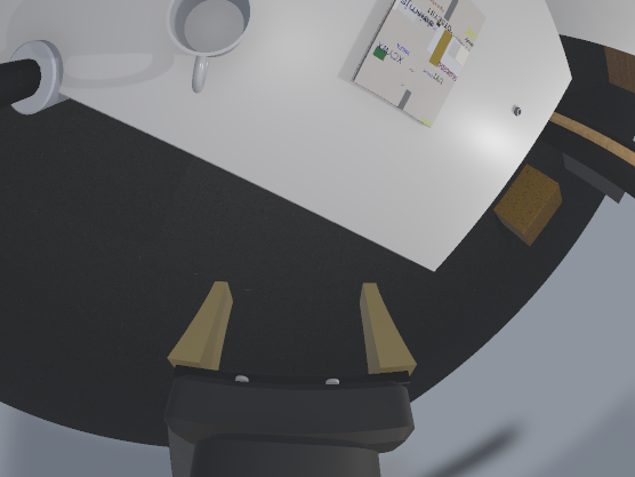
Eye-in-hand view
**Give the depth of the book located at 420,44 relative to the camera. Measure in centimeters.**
approx. 28.8 cm

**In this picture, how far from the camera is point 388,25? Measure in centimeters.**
approx. 26.4 cm

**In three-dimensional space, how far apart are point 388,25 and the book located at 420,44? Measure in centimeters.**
approx. 5.5 cm

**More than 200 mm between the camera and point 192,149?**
yes

